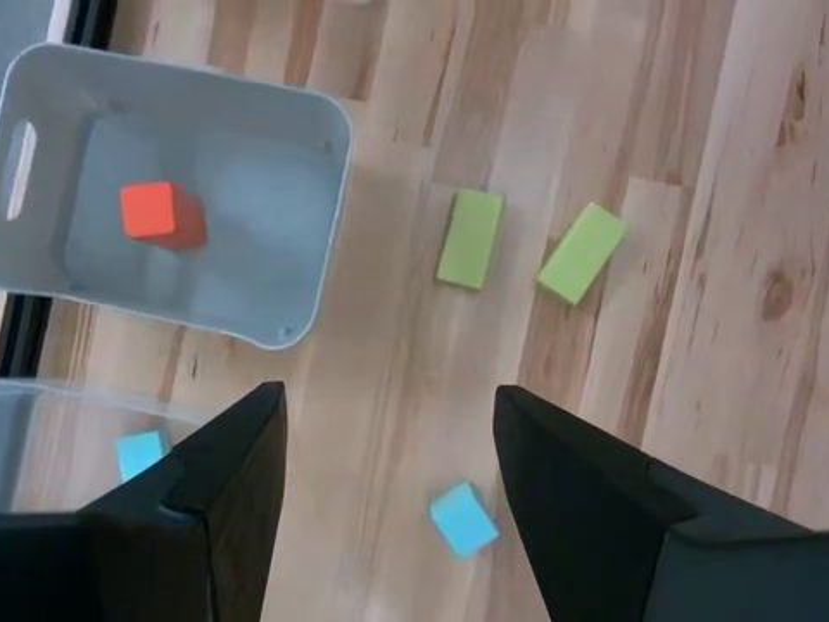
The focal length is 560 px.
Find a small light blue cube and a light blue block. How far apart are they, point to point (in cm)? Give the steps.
Small light blue cube: at (468, 529), depth ≈ 33.4 cm
Light blue block: at (139, 448), depth ≈ 35.3 cm
Difference across the image ≈ 21.0 cm
Depth difference = 35.3 − 33.4 = 1.9 cm
Total distance = √(difference across the image² + depth difference²) = √(21.0² + 1.9²) = 21.1 cm
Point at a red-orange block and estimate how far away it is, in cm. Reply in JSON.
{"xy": [163, 209], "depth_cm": 31.2}
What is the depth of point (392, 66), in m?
0.366
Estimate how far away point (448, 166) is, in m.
0.365
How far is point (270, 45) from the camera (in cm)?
36.5
